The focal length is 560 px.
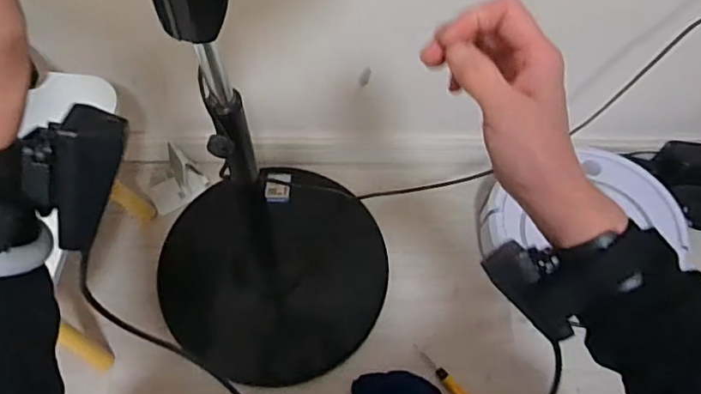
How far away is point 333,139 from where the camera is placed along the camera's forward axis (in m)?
0.974

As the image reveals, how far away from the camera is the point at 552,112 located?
0.336m

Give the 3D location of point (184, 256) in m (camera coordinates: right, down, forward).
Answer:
(-0.296, 0.106, 0.981)

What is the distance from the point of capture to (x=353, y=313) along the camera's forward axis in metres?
0.926

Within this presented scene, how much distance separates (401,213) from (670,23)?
1.504ft

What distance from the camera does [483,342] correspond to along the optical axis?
918 mm

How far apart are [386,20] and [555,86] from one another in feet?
1.574

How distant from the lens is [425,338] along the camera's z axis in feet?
3.119

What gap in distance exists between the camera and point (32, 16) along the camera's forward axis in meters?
0.757

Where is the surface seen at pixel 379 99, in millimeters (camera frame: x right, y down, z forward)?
(44, -153, 899)

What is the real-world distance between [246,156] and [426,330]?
49.2 centimetres

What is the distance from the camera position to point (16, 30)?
0.713ft

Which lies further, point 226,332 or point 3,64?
point 226,332

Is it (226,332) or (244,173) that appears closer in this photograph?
(244,173)

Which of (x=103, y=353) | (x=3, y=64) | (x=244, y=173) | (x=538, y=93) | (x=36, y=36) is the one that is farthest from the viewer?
(x=103, y=353)

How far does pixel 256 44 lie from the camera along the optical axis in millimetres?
815

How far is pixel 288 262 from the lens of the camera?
3.102 feet

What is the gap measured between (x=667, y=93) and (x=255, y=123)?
2.243ft

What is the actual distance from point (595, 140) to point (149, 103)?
82.0 centimetres

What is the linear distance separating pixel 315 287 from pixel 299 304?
40mm

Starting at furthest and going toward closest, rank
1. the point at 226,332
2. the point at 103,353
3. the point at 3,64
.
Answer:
the point at 226,332 > the point at 103,353 > the point at 3,64

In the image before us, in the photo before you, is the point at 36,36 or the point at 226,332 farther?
the point at 226,332

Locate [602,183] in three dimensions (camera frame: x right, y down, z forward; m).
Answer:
(0.406, -0.021, 0.949)
